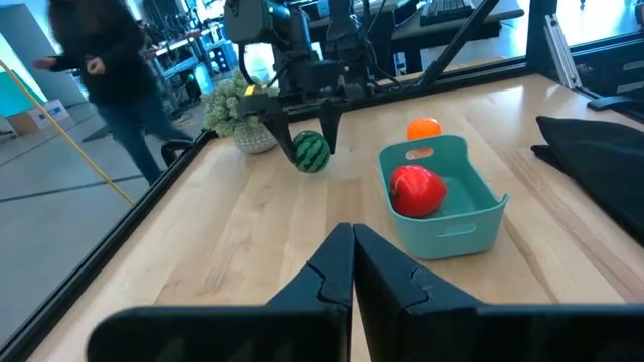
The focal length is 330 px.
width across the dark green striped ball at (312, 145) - 0.048 m
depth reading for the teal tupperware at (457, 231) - 0.284 m
